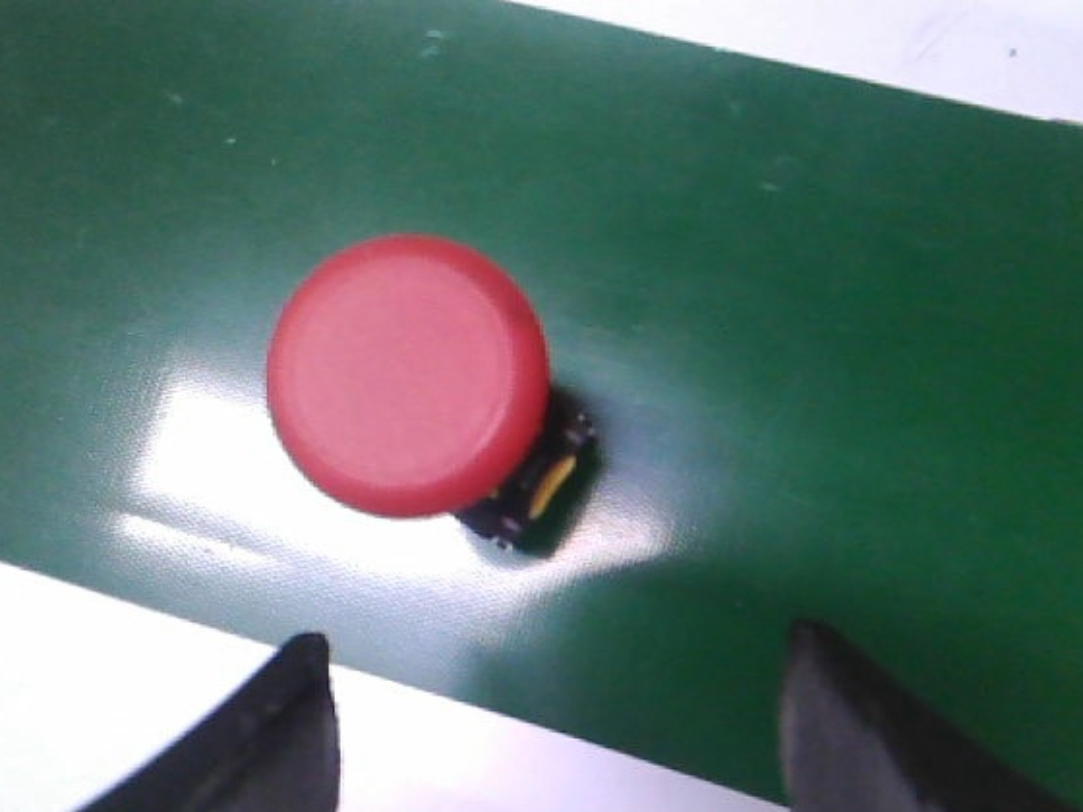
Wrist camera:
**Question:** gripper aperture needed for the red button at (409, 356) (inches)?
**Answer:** 1.4 in.

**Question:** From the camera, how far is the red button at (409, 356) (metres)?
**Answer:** 0.120 m.

